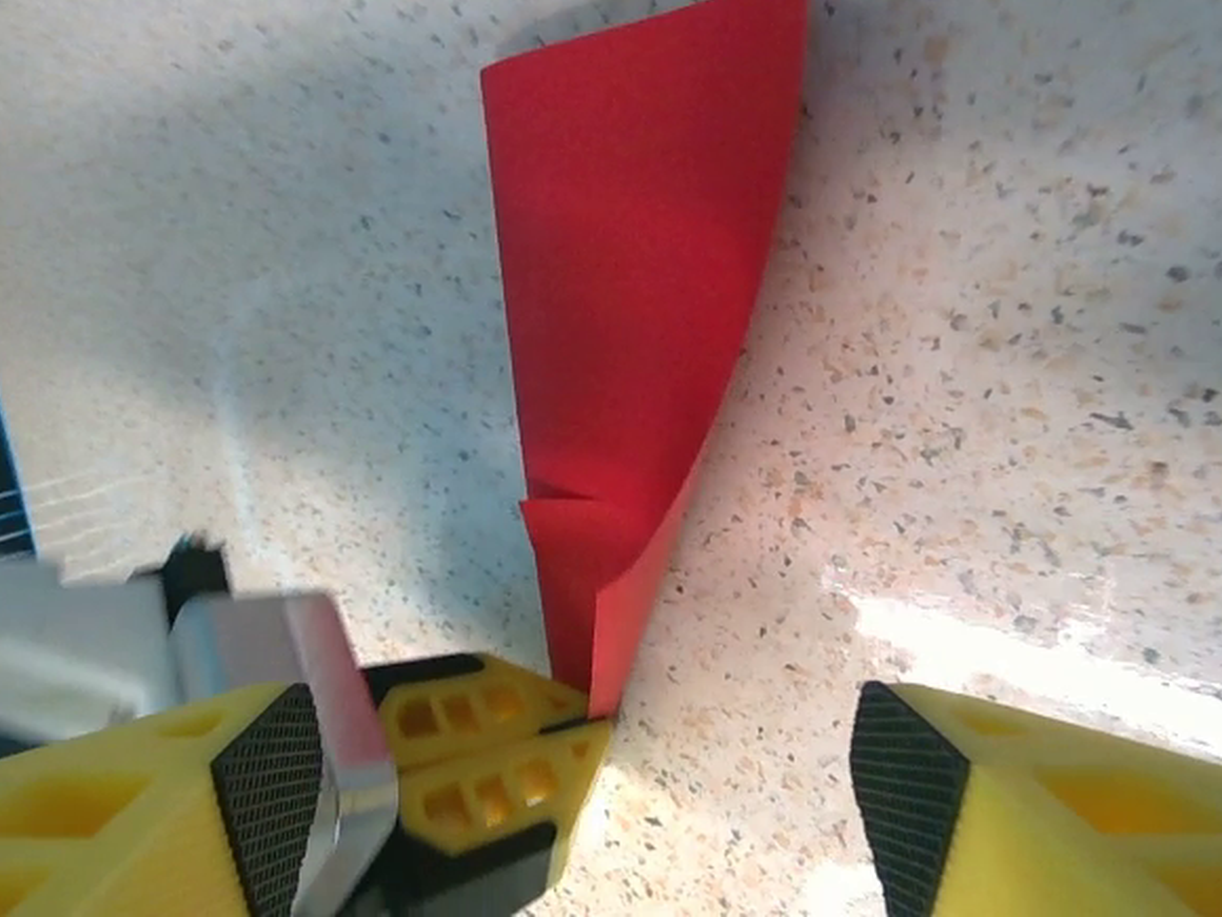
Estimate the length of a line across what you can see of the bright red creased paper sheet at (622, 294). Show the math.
Real size ≈ 15.8 cm
Opposite edges: (587, 689), (648, 19)
Size in pixels = √((648 - 587)² + (689 - 19)²) = 673 px
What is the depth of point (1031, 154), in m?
0.12
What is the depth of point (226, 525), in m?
0.37
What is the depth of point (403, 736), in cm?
18.4
